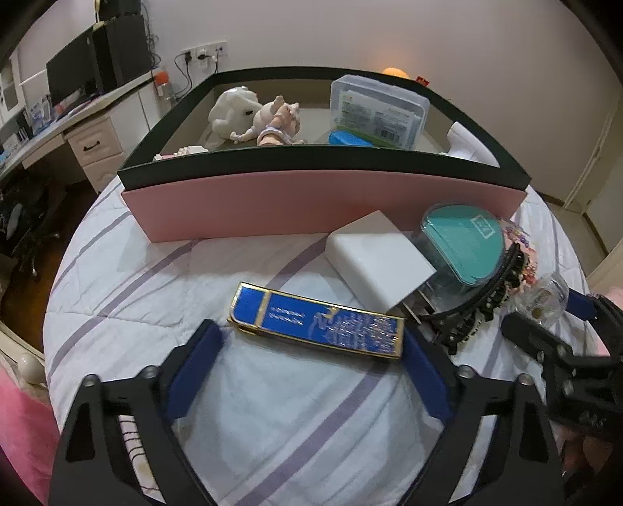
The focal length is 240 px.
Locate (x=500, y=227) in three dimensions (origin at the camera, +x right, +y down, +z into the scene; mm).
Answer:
(133, -19, 123)

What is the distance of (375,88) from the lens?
167 millimetres

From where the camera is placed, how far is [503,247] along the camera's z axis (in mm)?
115

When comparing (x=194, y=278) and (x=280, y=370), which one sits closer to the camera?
(x=280, y=370)

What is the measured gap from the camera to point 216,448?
0.073 meters

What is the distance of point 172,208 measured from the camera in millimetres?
119

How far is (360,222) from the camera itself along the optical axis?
12.8cm

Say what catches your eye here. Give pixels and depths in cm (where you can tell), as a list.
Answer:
- pink storage box [323,195]: 12.3 cm
- desk [78,129]
- white box [378,257]: 11.6 cm

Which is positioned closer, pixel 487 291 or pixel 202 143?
pixel 487 291

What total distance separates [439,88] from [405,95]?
4.418 feet

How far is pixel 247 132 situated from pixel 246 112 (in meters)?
0.029

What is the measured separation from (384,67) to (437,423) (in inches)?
55.26

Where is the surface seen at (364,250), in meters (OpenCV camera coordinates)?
(0.030, -0.003, 0.119)

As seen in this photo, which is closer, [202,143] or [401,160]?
[401,160]

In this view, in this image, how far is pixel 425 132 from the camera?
0.247 meters

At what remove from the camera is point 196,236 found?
139 mm

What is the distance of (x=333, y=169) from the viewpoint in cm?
11.1
